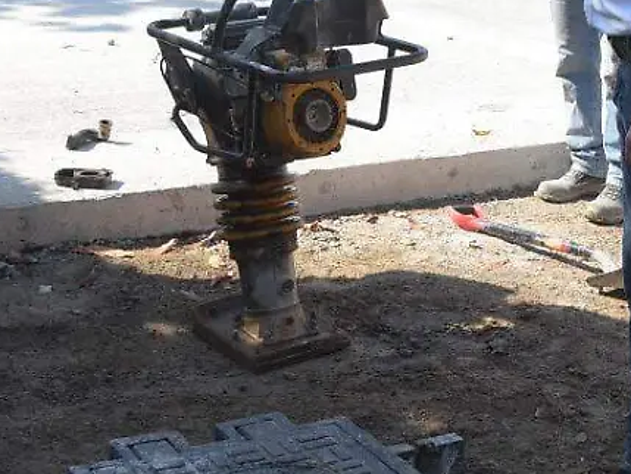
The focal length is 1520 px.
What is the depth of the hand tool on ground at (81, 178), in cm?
512.1
